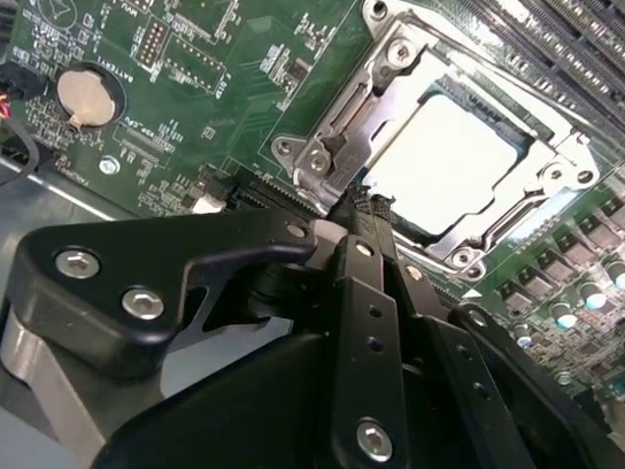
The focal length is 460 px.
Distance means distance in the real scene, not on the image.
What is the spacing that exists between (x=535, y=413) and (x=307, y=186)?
10.7cm

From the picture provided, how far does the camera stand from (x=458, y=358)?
0.089 meters

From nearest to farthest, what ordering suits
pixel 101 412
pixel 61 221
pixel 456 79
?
pixel 101 412 < pixel 456 79 < pixel 61 221

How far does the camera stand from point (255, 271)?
10.5 cm

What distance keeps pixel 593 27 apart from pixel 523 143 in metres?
0.038

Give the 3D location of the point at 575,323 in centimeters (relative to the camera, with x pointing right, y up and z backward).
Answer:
(11.2, -3.8, -18.9)

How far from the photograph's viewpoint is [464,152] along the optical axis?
152 millimetres

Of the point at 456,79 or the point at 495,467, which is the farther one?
the point at 456,79

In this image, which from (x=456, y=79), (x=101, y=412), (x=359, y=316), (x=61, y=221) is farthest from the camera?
(x=61, y=221)

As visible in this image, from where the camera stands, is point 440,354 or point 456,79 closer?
point 440,354

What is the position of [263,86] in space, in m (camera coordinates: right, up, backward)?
(-0.016, 0.050, -0.156)

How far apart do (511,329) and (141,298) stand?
181 mm

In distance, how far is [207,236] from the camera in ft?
0.306

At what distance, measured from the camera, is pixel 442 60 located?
13.9cm

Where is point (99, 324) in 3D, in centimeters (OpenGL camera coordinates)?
(-3.0, -1.3, -6.5)

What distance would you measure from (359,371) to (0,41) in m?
0.180

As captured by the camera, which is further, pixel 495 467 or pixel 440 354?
pixel 440 354

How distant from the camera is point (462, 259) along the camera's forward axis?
0.181 metres

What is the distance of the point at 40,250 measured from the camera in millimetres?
70

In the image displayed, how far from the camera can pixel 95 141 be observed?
0.175 metres

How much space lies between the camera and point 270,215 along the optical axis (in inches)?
4.42

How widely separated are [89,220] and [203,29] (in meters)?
0.087
